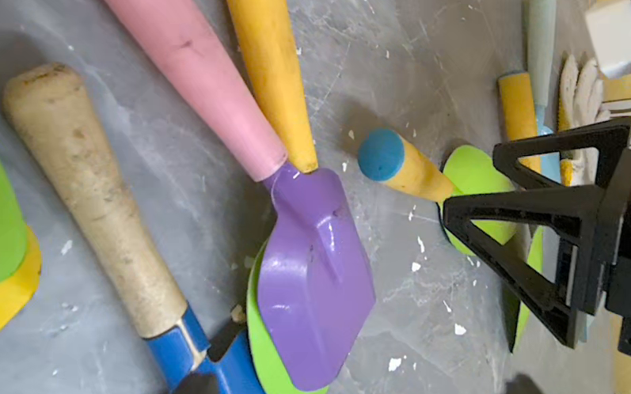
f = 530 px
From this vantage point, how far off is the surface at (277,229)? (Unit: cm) 21.1 cm from the camera.
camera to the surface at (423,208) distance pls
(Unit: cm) Its depth is about 34.8 cm.
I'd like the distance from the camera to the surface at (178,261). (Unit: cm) The surface at (178,261) sits about 21.6 cm away.
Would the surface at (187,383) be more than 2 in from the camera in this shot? yes
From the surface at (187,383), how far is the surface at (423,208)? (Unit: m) Close to 0.269 m.
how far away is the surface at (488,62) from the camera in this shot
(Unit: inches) Depth: 16.6 in.
